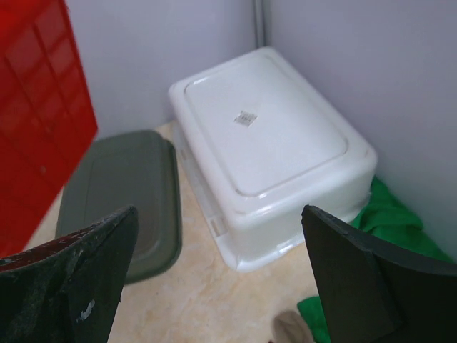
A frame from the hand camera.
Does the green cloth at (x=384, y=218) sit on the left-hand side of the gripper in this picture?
No.

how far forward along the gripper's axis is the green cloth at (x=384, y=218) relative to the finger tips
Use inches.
6.4

